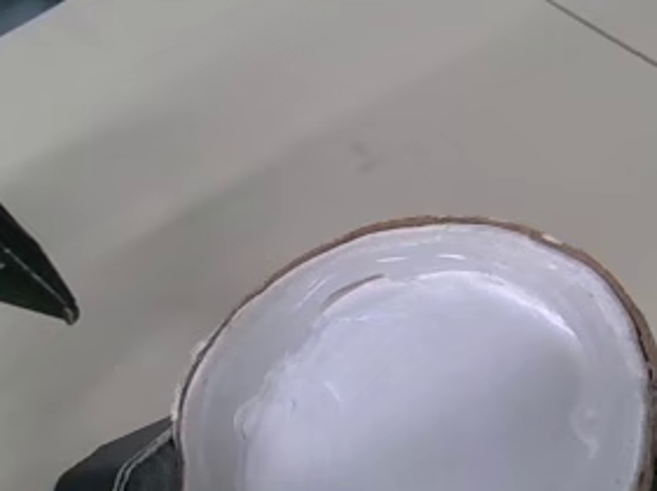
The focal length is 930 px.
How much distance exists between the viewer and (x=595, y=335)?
0.084 meters

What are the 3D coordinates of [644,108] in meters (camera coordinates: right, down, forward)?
(0.127, -0.054, 0.380)

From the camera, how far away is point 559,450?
0.250 feet

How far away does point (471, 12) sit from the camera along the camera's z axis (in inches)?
18.66

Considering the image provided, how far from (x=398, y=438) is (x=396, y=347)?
0.011 metres

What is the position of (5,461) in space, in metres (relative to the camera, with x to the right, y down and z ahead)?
(-0.122, 0.082, 0.342)

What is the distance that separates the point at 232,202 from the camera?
41.0cm

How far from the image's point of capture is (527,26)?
0.451 metres

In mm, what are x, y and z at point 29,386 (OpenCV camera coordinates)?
(-120, 57, 364)

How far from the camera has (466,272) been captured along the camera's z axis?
0.096 metres

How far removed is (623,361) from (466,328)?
16 millimetres

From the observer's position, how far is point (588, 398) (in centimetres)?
7.9

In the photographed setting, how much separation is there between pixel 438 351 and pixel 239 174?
1.121 feet

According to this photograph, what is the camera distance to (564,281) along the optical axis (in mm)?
90

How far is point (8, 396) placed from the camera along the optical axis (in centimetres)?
36.5
